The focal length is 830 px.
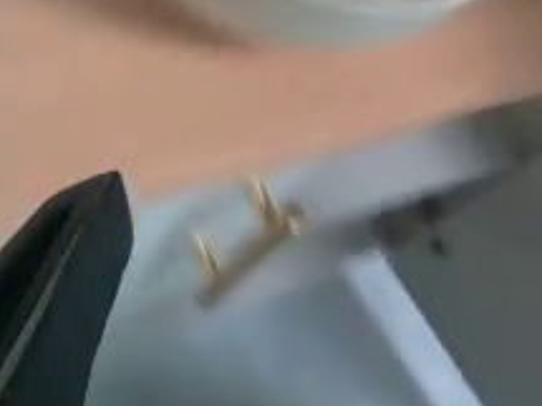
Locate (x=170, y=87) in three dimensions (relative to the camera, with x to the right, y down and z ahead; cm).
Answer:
(-2.8, -3.3, 24.0)

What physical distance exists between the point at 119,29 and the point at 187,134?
0.121 feet

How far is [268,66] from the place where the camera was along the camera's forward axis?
25.7 cm

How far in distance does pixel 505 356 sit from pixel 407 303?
0.694 feet

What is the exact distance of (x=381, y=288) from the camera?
1.109 metres

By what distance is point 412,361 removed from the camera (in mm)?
1110

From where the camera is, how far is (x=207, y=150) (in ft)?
0.776

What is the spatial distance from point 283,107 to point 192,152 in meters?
0.035

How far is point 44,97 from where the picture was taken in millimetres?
225

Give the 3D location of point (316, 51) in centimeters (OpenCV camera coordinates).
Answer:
(1.6, -4.9, 26.6)

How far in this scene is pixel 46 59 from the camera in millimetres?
230

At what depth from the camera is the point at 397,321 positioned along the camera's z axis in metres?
1.110

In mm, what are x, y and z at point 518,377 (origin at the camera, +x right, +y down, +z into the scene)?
(290, 204, 921)

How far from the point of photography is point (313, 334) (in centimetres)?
105.3

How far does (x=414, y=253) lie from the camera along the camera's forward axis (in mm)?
992
